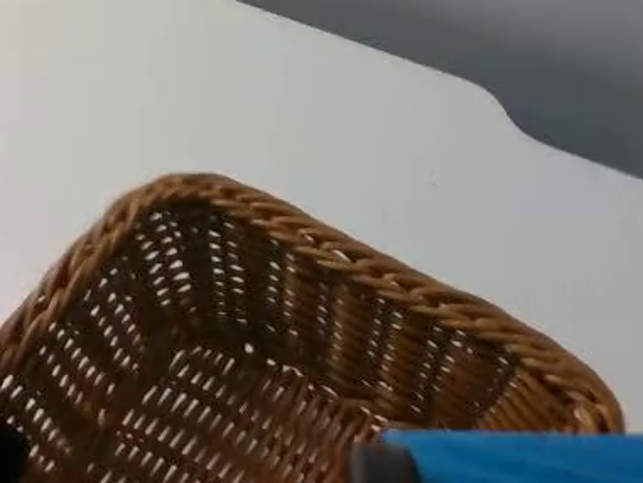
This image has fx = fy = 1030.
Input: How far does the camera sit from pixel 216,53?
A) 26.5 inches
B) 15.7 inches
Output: A) 26.5 inches
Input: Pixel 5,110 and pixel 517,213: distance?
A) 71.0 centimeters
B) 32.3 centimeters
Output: B) 32.3 centimeters
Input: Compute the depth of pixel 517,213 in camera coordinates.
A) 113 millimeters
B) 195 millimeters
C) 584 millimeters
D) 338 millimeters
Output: C) 584 millimeters
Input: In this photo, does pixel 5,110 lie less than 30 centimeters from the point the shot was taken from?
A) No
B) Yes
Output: A) No
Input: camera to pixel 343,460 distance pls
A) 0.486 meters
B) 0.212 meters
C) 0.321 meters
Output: A) 0.486 meters
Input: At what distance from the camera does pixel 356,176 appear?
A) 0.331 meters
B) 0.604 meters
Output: B) 0.604 meters
